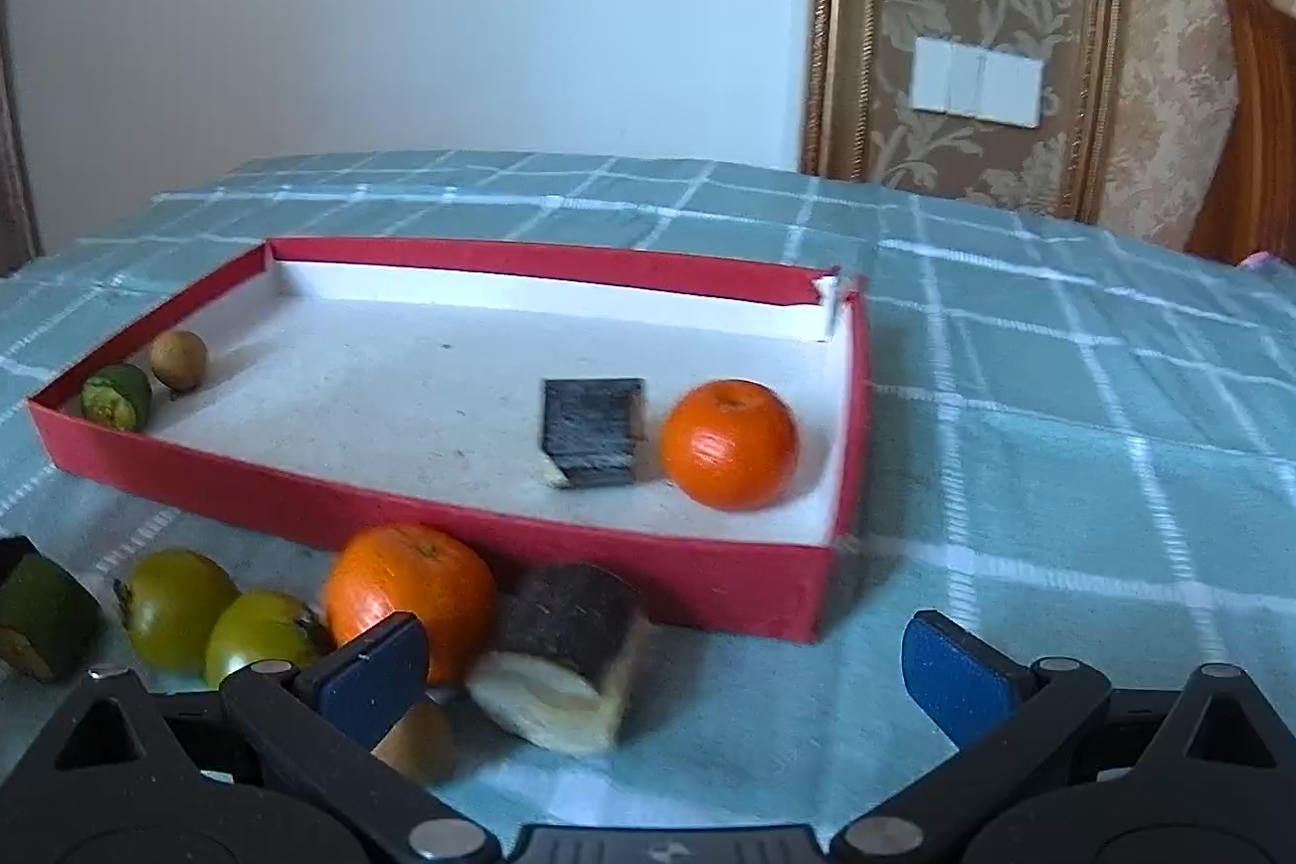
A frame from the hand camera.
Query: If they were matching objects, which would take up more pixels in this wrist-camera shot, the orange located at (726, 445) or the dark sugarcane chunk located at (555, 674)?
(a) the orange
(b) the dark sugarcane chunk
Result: b
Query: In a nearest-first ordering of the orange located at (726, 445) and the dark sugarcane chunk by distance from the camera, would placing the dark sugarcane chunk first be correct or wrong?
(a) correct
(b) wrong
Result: a
